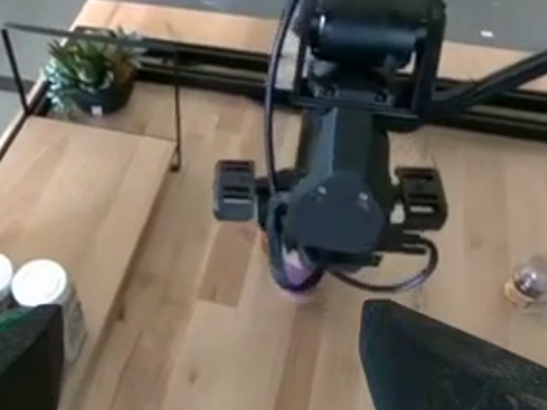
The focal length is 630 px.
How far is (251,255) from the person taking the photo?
0.70 metres

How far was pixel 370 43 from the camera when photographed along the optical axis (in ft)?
1.23

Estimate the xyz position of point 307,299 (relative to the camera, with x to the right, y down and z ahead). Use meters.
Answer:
(0.032, 0.099, 0.670)

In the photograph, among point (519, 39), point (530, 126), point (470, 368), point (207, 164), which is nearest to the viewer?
point (470, 368)

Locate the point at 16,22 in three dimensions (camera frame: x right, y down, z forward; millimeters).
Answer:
(-984, -708, 2271)

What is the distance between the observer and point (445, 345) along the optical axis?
0.09 metres

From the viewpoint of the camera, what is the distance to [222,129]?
2.716 ft

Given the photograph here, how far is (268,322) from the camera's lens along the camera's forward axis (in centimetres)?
64.8

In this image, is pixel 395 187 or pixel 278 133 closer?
pixel 395 187

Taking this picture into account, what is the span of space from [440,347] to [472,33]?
243.8 cm

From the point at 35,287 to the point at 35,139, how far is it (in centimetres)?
30.8

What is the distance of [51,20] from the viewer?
7.506ft

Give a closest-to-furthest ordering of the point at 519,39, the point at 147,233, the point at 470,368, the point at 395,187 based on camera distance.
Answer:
1. the point at 470,368
2. the point at 395,187
3. the point at 147,233
4. the point at 519,39

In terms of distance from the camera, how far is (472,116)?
0.86 meters

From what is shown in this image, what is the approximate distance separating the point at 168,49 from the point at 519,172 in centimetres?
47.8

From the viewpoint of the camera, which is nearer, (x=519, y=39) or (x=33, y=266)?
(x=33, y=266)

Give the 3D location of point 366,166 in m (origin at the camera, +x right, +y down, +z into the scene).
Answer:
(0.049, -0.021, 0.364)

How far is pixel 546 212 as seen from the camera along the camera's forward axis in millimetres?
776

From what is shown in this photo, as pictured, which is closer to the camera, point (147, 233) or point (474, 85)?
point (147, 233)

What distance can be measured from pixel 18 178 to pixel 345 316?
0.39m

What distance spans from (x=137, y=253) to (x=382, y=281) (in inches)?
10.42

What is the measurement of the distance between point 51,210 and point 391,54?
16.82 inches

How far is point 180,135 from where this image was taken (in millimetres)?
817
